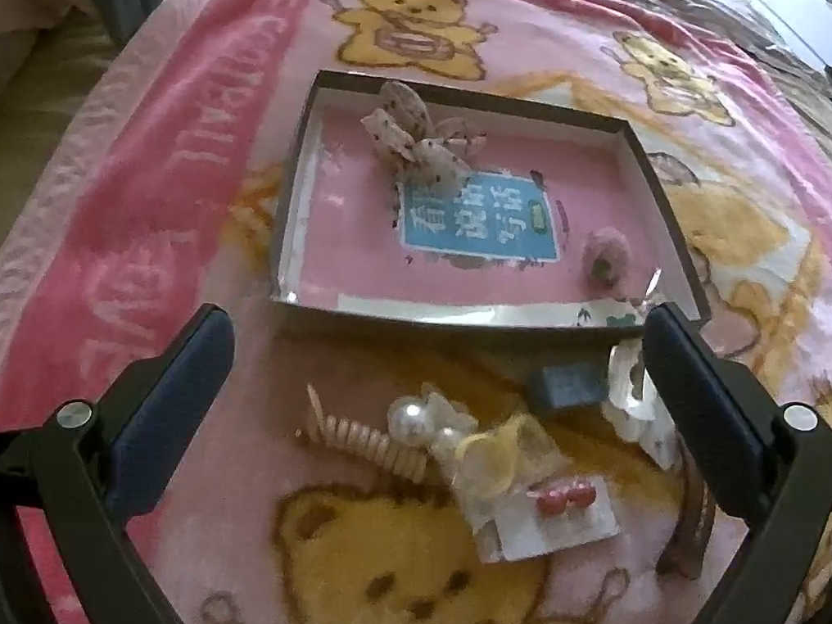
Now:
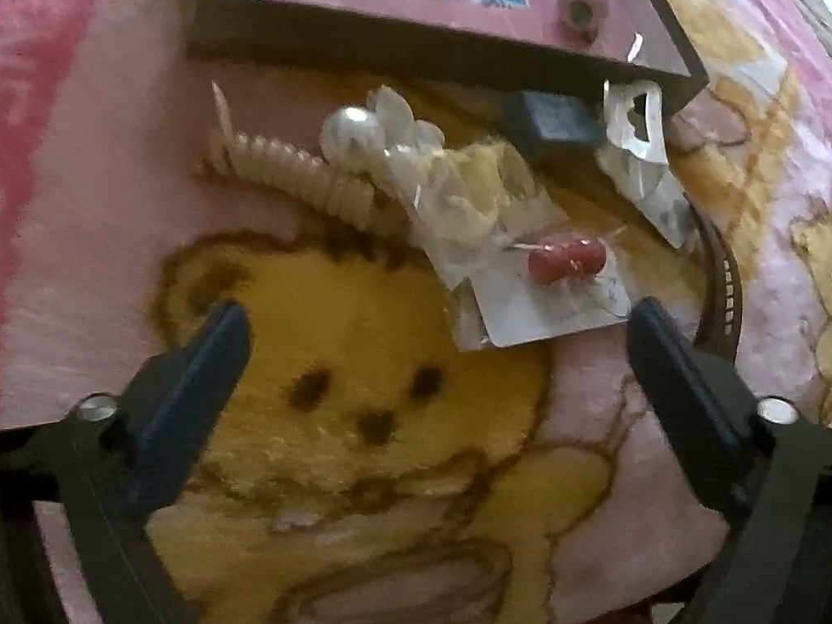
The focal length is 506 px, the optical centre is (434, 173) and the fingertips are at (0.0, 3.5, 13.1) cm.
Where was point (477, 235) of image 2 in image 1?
[497, 494]
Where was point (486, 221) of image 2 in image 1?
[503, 484]
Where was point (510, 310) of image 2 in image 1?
[520, 536]
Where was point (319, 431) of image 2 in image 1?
[384, 610]
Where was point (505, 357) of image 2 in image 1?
[514, 565]
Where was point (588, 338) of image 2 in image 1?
[579, 549]
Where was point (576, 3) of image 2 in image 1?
[599, 261]
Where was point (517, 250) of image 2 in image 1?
[528, 497]
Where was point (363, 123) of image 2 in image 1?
[418, 417]
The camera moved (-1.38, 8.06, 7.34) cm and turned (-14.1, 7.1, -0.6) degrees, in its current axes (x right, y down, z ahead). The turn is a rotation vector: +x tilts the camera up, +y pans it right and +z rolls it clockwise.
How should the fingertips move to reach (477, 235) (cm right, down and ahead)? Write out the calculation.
Match in image 1: (497, 494)
Lens distortion: too large to triangulate
Estimated depth ≈ 17.2 cm
Right of the camera = (x - centre x) * depth / focal length = (477 - 434) * 17.2 / 506 = 1.5 cm
Down from the camera = (y - centre y) * depth / focal length = (235 - 173) * 17.2 / 506 = 2.1 cm
Offset = (right, down, depth) - fingertips = (1.5, 2.1, 17.2) - (0.0, 3.5, 13.1) = (1.5, -1.4, 4.1) cm
Is that point where the fingertips would close? no
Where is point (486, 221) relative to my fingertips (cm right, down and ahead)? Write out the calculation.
Match in image 1: (503, 484)
Lens distortion: too large to triangulate
Estimated depth ≈ 17.6 cm
Right of the camera = (x - centre x) * depth / focal length = (486 - 434) * 17.6 / 506 = 1.8 cm
Down from the camera = (y - centre y) * depth / focal length = (221 - 173) * 17.6 / 506 = 1.7 cm
Offset = (right, down, depth) - fingertips = (1.8, 1.7, 17.6) - (0.0, 3.5, 13.1) = (1.8, -1.8, 4.5) cm
Is that point where the fingertips would close? no
